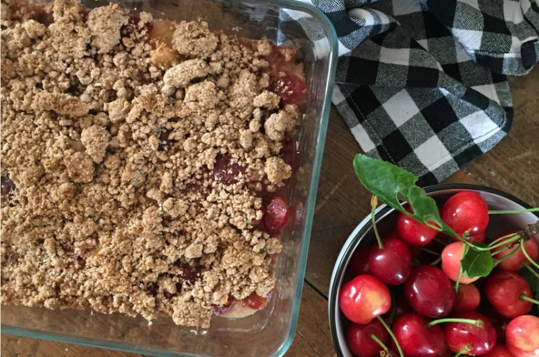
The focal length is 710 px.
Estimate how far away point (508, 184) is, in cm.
34.5
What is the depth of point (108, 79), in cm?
29.1
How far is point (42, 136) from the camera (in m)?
0.285
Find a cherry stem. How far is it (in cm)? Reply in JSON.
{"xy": [492, 246], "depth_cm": 28.4}
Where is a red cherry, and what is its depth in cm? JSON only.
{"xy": [429, 291], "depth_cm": 29.8}
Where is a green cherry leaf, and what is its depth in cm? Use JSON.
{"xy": [398, 190], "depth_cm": 27.8}
